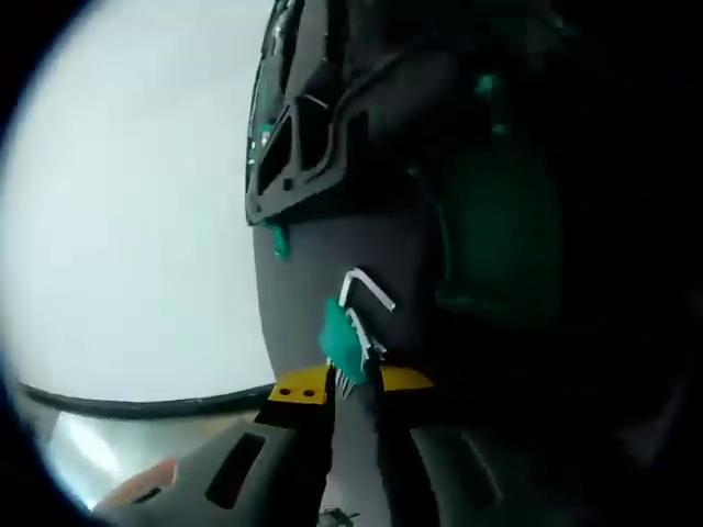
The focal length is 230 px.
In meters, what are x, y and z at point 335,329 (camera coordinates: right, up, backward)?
(-0.012, -0.040, -0.135)

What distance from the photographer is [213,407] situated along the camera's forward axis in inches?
19.65

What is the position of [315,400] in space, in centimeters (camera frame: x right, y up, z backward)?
(-1.6, -5.3, -7.7)

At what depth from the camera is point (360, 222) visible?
0.418 ft

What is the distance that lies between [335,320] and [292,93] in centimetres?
13.1

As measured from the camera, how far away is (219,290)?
0.527 metres

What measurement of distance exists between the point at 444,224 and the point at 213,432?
74.1 centimetres

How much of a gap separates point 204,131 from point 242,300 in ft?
1.536

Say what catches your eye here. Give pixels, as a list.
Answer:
- toolbox (330, 132)
- plain white wall (132, 198)

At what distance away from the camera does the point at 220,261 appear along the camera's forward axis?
0.521m

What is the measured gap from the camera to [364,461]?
15.8 centimetres

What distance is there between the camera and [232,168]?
500 mm

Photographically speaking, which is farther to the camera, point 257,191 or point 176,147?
point 176,147

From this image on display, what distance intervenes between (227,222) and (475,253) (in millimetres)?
586

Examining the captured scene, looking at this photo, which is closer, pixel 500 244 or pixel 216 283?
pixel 500 244

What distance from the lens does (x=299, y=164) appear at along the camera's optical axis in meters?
0.087

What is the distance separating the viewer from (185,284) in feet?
1.551

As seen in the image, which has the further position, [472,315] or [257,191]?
[257,191]
